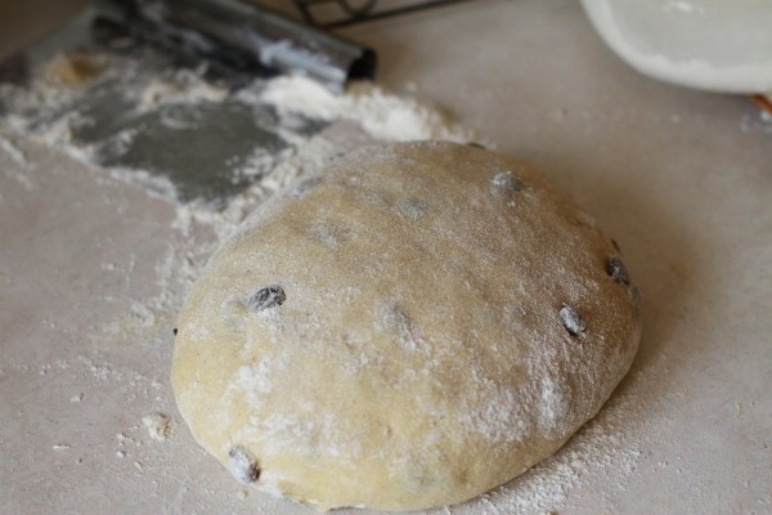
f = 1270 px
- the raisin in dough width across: 18.5 cm.
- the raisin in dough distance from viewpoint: 49.6 cm.
